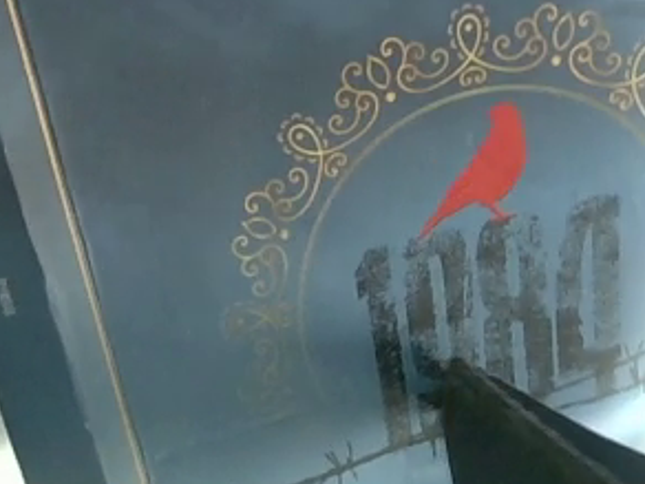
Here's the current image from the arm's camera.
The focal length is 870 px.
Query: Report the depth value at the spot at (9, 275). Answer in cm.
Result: 10.9
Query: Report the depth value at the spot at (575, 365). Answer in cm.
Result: 15.8
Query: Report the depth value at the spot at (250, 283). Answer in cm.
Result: 12.6
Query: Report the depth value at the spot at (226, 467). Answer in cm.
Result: 13.2
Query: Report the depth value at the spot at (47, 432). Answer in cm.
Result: 11.8
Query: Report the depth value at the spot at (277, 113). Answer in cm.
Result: 12.0
